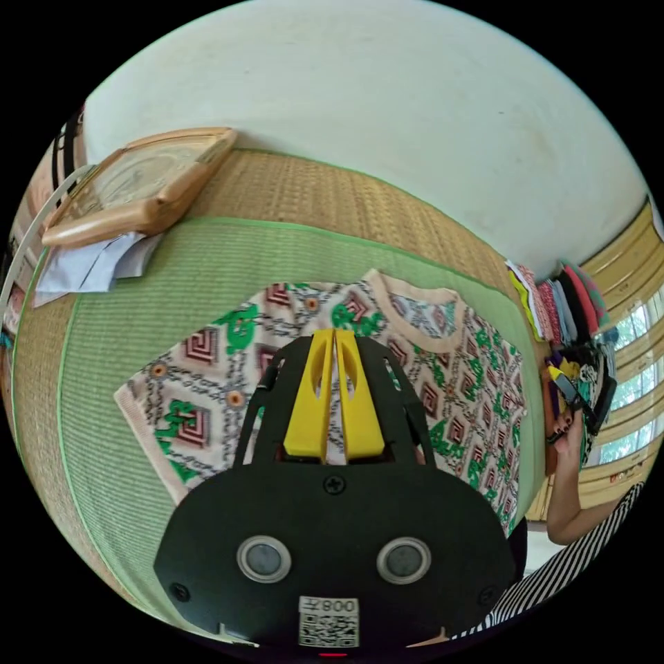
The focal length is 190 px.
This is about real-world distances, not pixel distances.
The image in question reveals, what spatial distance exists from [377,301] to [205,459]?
0.893 feet

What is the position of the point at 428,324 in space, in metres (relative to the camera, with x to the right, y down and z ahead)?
(0.150, -0.023, 0.289)

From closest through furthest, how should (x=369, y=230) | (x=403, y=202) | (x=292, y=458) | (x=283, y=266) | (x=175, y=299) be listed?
(x=292, y=458) < (x=175, y=299) < (x=283, y=266) < (x=369, y=230) < (x=403, y=202)

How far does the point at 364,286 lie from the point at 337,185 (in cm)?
27.6

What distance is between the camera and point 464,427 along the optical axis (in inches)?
10.05

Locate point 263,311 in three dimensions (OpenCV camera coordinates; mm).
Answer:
(-77, -29, 205)

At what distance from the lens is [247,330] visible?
193 millimetres

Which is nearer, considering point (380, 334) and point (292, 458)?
point (292, 458)

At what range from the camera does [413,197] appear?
0.47 meters

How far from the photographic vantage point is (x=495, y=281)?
0.52m

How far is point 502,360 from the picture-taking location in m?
0.36

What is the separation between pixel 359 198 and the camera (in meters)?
0.36

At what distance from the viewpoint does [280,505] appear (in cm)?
4.1

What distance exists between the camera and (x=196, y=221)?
21.3cm

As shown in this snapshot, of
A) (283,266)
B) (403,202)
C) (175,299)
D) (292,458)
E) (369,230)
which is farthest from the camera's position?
(403,202)

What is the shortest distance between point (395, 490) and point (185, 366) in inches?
7.92

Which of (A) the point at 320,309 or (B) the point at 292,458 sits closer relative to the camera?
(B) the point at 292,458

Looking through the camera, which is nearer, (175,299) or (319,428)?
(319,428)

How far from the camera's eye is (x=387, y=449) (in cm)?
6.2

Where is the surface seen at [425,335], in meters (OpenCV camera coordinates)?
(0.139, -0.004, 0.279)

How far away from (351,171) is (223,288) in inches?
18.26

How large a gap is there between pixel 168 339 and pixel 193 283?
0.07 metres

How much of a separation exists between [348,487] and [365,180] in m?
0.57
